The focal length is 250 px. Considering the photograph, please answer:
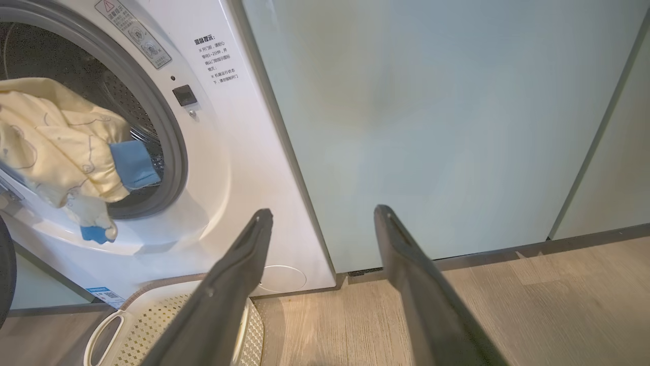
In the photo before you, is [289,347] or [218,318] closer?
[218,318]

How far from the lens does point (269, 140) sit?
320mm

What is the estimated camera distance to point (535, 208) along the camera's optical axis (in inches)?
16.25

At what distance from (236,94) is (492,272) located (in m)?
0.607

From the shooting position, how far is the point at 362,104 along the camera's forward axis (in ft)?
0.959

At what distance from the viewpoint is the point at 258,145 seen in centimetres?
32.4

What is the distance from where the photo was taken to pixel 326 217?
0.410m

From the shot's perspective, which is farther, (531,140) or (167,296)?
(167,296)

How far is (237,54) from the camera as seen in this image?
256 millimetres

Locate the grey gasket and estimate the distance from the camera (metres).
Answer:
(175, 152), 0.350 metres

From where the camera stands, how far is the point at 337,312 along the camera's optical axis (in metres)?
0.535

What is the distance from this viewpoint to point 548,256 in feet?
1.728

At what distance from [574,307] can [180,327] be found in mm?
669

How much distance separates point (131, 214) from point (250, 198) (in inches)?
9.53

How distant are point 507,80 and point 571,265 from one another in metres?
0.481

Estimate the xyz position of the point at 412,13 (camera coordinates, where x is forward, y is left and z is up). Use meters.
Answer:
(0.236, -0.085, 0.168)

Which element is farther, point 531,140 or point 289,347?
point 289,347

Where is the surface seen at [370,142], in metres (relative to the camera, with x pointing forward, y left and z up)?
(0.323, -0.060, 0.055)
